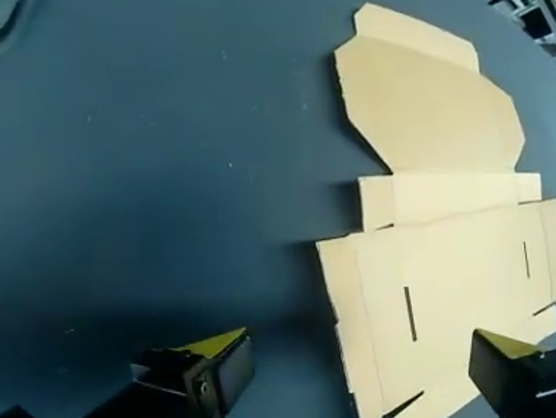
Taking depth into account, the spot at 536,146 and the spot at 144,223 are 0.479 m apart.
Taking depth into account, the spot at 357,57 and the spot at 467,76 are 0.163 m apart.
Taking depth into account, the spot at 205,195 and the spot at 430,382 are 0.221 m apart.
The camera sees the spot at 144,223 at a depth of 0.169 m.
